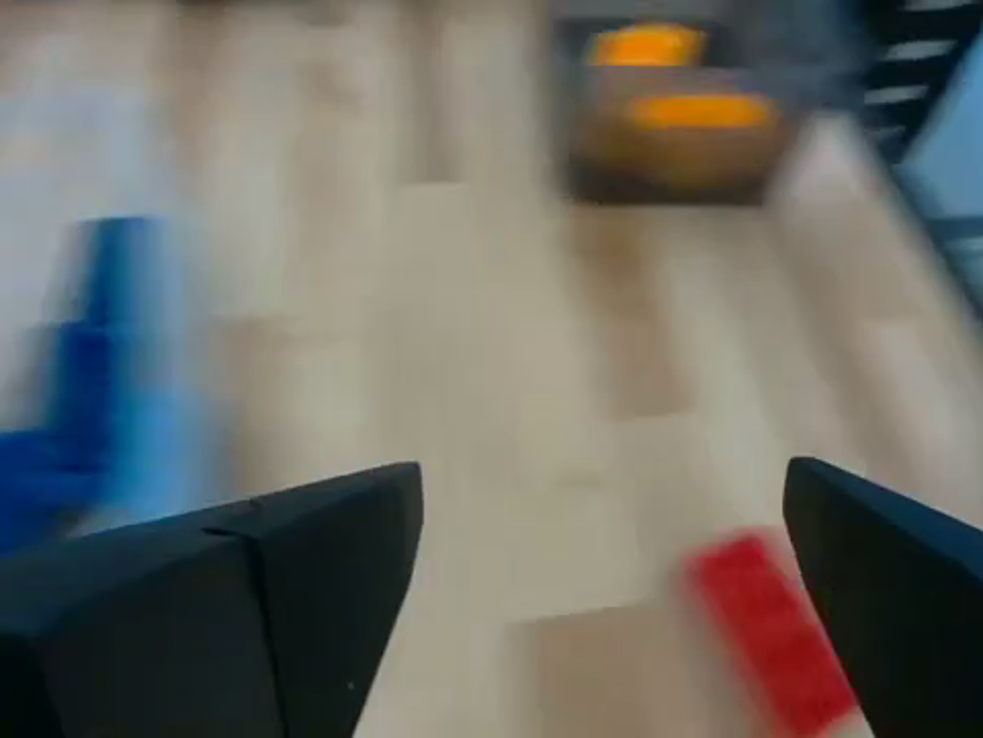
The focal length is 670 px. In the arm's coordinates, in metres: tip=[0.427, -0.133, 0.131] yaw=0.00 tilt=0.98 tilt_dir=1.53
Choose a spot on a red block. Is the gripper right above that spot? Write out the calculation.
Red block: at (773, 628)
Spot straight below the gripper: (553, 675)
Gap right in the image: about 0.071 m
Gap up in the image: about 0.012 m
Image right, in the arm's axes = (cos(yaw), sin(yaw)) = (cos(0.00), sin(0.00)) = (1.000, 0.000)
Image up, in the arm's axes = (-sin(yaw), cos(yaw)) = (0.000, 1.000)
Move = gap right * image right + gap up * image up = 0.071 * (1.000, 0.000) + 0.012 * (0.000, 1.000) = (0.071, 0.012) m
New position = tip + move = (0.427, -0.133) + (0.071, 0.012) = (0.498, -0.121) m
Distance to move = sqrt(0.071^2 + 0.012^2) = 0.072 m
Lined up (within 0.02 m)? 0.072 >= 0.02, so no
